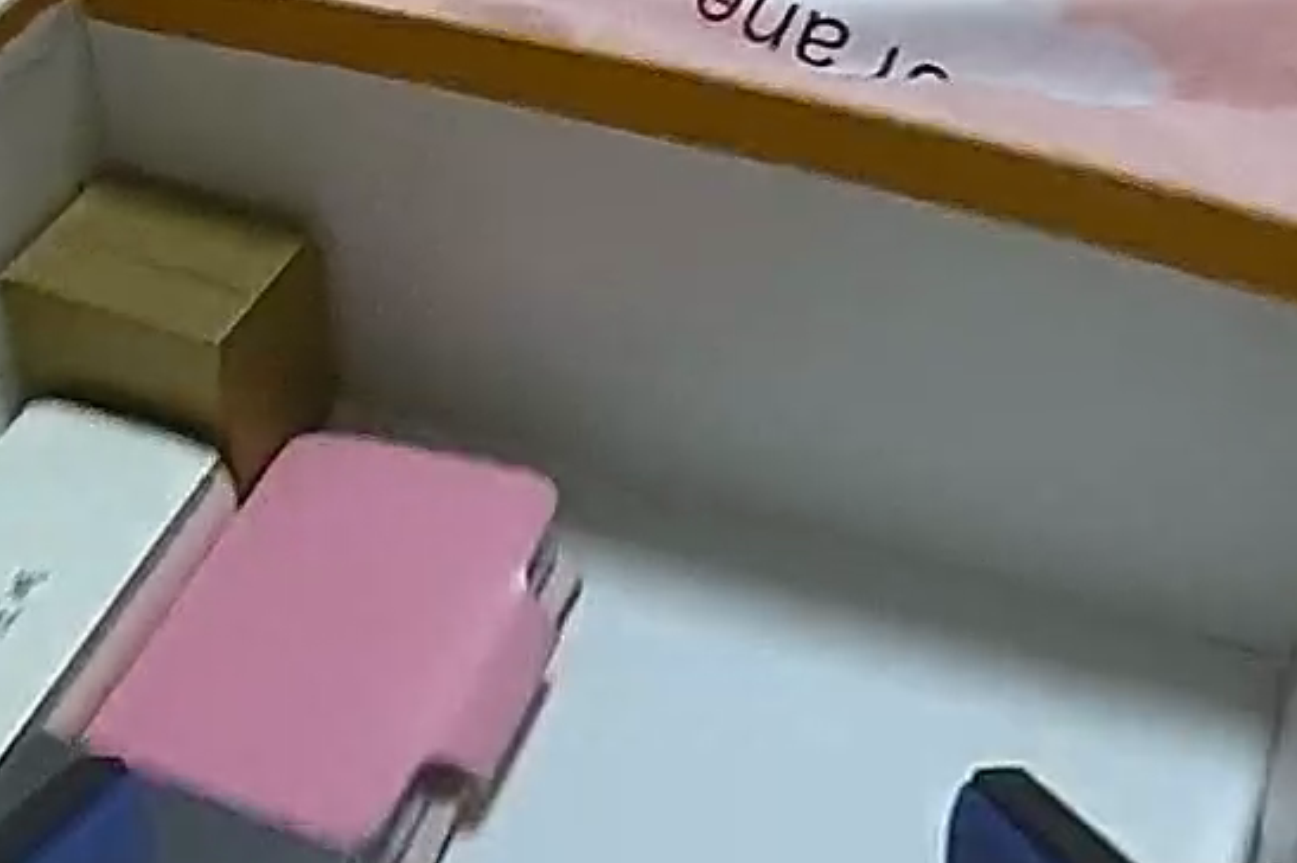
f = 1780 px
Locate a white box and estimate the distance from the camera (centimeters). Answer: (17, 617), 34.4 centimeters
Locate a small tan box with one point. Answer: (160, 309)
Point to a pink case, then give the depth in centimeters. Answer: (349, 653), 34.9 centimeters
